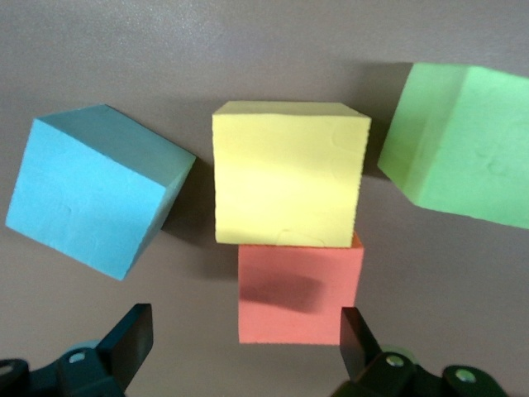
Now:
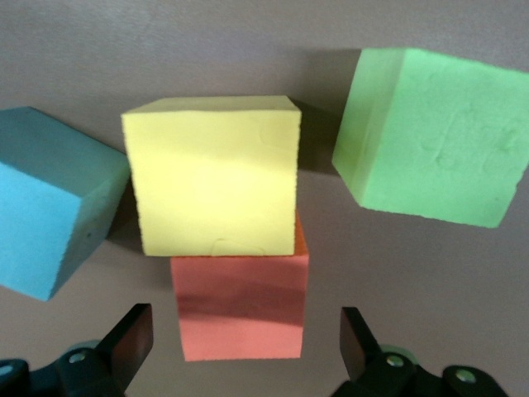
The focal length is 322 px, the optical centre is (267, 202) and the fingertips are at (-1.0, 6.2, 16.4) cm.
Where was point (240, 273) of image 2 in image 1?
[300, 262]
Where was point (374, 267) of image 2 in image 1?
[409, 266]
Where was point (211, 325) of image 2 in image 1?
[267, 310]
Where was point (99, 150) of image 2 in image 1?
[168, 147]
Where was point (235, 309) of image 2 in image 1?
[291, 296]
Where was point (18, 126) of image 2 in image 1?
[102, 122]
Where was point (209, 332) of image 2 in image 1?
[264, 316]
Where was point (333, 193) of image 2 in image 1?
[376, 195]
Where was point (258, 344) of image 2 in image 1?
[307, 330]
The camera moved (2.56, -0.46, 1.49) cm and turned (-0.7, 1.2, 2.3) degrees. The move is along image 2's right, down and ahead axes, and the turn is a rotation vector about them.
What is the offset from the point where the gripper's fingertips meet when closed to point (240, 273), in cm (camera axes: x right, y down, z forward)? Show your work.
In image 1: (300, 262)
Lens distortion: small
With the camera's turn undone = (300, 262) rotated by (0.7, -1.2, -2.3) degrees = (295, 257)
Shift in x = 295 - 240 = 55 px
Pixels from centre = 295 - 267 = 28 px
Depth = (focal length * move right - pixels from centre * move ahead) / shift = (322 * 2.56 - 28 * 1.49) / 55 = (824.32 - 41.72) / 55 = 782.6 / 55 = 14.2 cm
Right of the camera = (x - centre x) * depth / focal length = (240 - 267) * 14.2 / 322 = -1.2 cm
Down from the camera = (y - centre y) * depth / focal length = (273 - 202) * 14.2 / 322 = 3.1 cm
Offset = (right, down, depth) - fingertips = (-1.2, 3.1, 14.2) - (-1.0, 6.2, 16.4) = (-0.2, -3.1, -2.2) cm
Between the fingers? no
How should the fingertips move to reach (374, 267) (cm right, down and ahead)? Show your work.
In image 1: (409, 266)
Lens distortion: small
With the camera's turn undone = (409, 266) rotated by (0.7, -1.2, -2.3) degrees = (403, 256)
Shift in x = 403 - 374 = 29 px
Pixels from centre = 403 - 267 = 136 px
Depth = (focal length * move right - pixels from centre * move ahead) / shift = (322 * 2.56 - 136 * 1.49) / 29 = (824.32 - 202.64) / 29 = 621.68 / 29 = 21.4 cm
Right of the camera = (x - centre x) * depth / focal length = (374 - 267) * 21.4 / 322 = 7.1 cm
Down from the camera = (y - centre y) * depth / focal length = (267 - 202) * 21.4 / 322 = 4.3 cm
Offset = (right, down, depth) - fingertips = (7.1, 4.3, 21.4) - (-1.0, 6.2, 16.4) = (8.1, -1.9, 5.0) cm
Between the fingers? no
